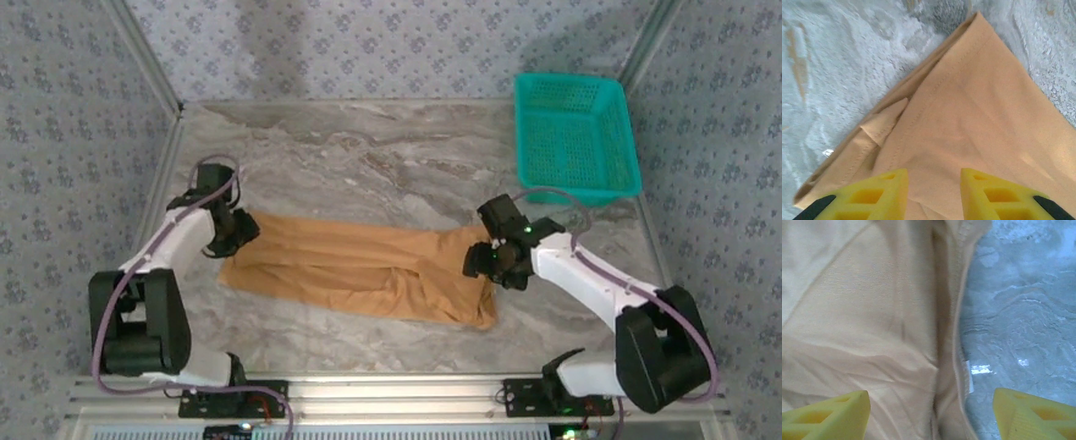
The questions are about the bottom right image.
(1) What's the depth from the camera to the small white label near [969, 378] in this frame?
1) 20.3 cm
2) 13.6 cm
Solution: 2
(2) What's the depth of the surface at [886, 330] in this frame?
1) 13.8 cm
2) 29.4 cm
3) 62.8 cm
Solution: 1
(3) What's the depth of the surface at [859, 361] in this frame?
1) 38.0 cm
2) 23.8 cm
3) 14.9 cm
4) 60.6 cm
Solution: 3
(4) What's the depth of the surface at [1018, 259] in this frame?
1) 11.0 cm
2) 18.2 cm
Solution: 1
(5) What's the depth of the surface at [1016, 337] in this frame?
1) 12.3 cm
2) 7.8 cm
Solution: 1
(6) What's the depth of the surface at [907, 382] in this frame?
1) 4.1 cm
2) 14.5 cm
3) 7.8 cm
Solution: 2
